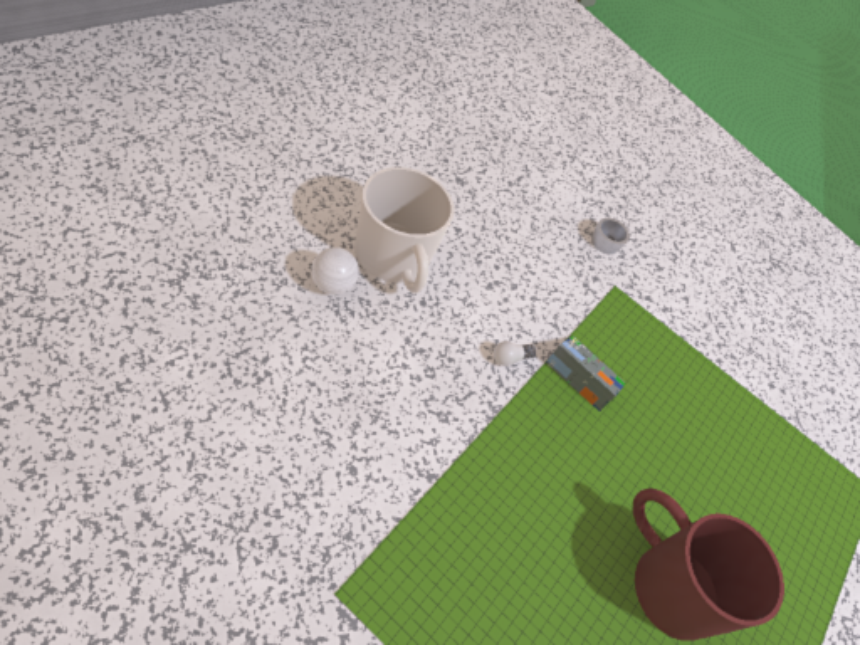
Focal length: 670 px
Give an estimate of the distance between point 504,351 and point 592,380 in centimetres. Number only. 8.4
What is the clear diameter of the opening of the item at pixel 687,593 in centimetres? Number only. 7.2
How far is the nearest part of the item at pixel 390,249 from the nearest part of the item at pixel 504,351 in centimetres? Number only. 8.6
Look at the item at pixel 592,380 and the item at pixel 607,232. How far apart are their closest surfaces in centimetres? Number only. 12.9
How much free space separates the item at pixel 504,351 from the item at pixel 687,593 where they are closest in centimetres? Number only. 15.2
